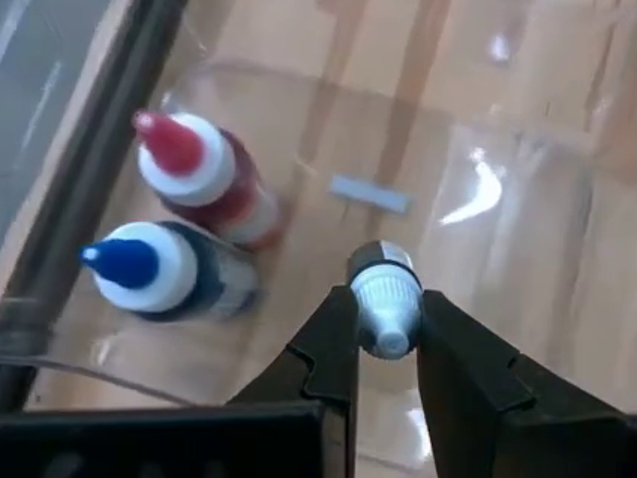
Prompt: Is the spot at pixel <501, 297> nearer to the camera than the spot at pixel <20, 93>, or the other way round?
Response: Between the spot at pixel <20, 93> and the spot at pixel <501, 297>, the lens is nearest to the spot at pixel <501, 297>.

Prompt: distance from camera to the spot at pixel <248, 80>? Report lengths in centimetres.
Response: Along the camera's viewing axis, the spot at pixel <248, 80> is 26.7 cm out.

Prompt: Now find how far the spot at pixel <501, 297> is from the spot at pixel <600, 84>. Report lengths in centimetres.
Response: The vector from the spot at pixel <600, 84> to the spot at pixel <501, 297> has a length of 12.8 cm.

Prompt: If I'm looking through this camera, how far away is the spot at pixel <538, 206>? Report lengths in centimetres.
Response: From the lens, the spot at pixel <538, 206> is about 24.0 cm away.

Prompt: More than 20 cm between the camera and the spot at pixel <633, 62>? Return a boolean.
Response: True

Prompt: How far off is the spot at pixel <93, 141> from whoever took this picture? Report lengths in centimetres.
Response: In camera coordinates, the spot at pixel <93, 141> has a depth of 26.4 cm.

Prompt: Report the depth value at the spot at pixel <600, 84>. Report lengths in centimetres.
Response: The range from the camera to the spot at pixel <600, 84> is 24.6 cm.

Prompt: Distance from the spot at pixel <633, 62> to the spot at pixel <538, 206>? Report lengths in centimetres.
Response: The straight-line distance between the spot at pixel <538, 206> and the spot at pixel <633, 62> is 9.8 cm.

